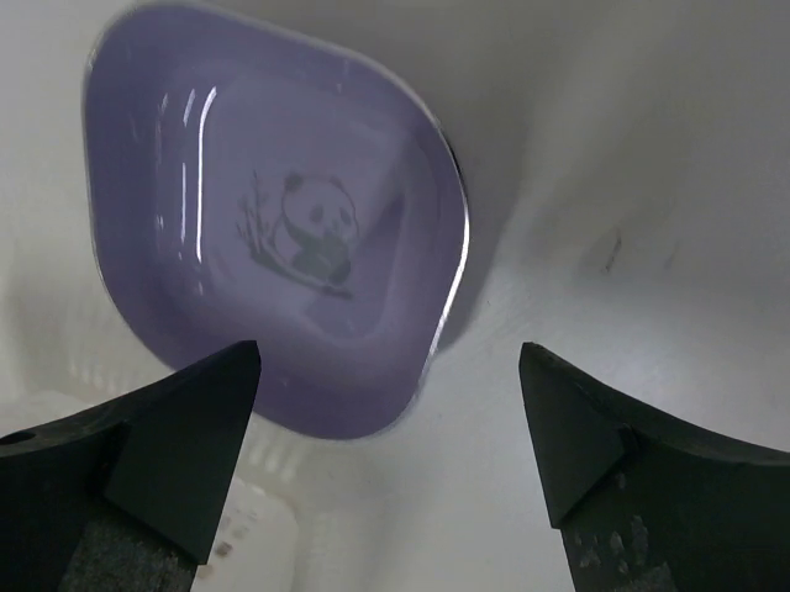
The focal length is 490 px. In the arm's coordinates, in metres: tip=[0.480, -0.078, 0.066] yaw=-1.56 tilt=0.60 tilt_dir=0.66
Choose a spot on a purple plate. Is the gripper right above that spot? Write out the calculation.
Purple plate: pixel (278, 204)
Going straight down, the gripper lands at: (434, 301)
Gap right in the picture ≈ -0.066 m
Gap up in the picture ≈ 0.033 m
Picture right, in the arm's axes = (cos(yaw), sin(yaw)) = (cos(-1.56), sin(-1.56)) = (0.011, -1.000)
Picture up, in the arm's axes = (-sin(yaw), cos(yaw)) = (1.000, 0.011)
Move = gap right · picture right + gap up · picture up = -0.066 · (0.011, -1.000) + 0.033 · (1.000, 0.011) = (0.032, 0.066) m
Target = tip + move = (0.480, -0.078) + (0.032, 0.066) = (0.512, -0.012) m
Distance to move = √(0.032² + 0.066²) = 0.073 m
Lined up (within 0.02 m)? 0.073 ≥ 0.02, so no
